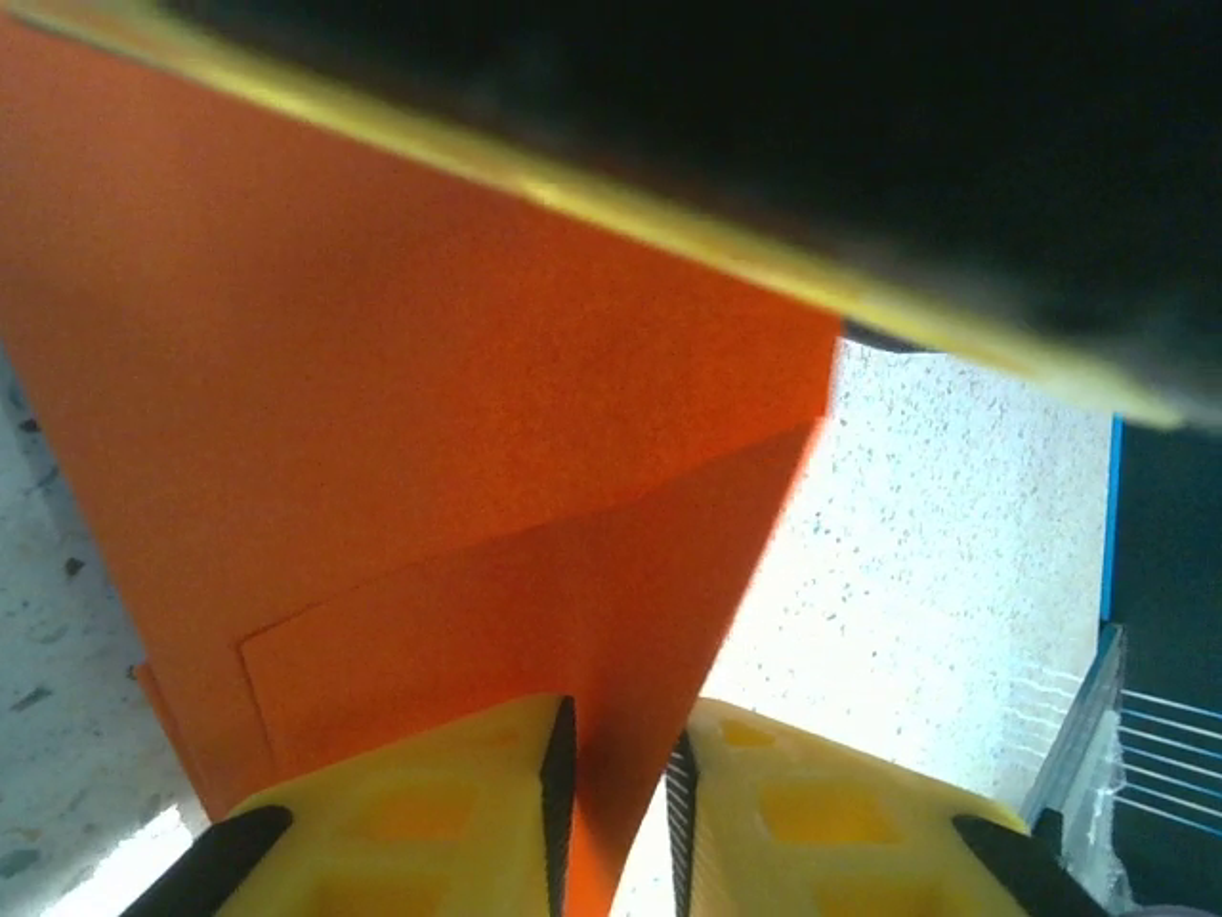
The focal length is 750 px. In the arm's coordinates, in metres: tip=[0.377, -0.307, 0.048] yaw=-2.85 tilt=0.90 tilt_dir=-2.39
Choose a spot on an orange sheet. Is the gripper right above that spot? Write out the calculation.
Orange sheet: pixel (422, 449)
Where the gripper would land: (615, 728)
Error right in the picture ≈ -0.010 m
Error up in the picture ≈ 0.034 m
Picture right, in the arm's axes = (cos(yaw), sin(yaw)) = (cos(-2.85), sin(-2.85)) = (-0.958, -0.287)
Picture up, in the arm's axes = (-sin(yaw), cos(yaw)) = (0.287, -0.958)
Move = error right × picture right + error up × picture up = -0.010 × (-0.958, -0.287) + 0.034 × (0.287, -0.958) = (0.019, -0.030) m
Goal = tip + move = (0.377, -0.307) + (0.019, -0.030) = (0.396, -0.337) m
Length of the move = √(0.019² + (-0.030)²) = 0.036 m
Lined up (within 0.02 m)? 0.036 ≥ 0.02, so no
